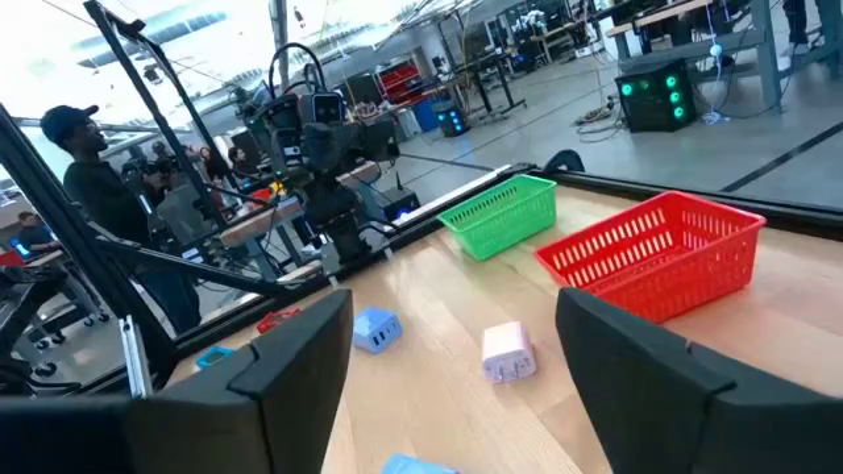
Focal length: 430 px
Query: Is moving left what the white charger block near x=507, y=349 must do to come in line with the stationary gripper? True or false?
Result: True
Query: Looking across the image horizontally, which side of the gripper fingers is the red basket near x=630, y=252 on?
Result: Right
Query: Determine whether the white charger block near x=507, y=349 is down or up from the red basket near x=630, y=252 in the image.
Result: Down
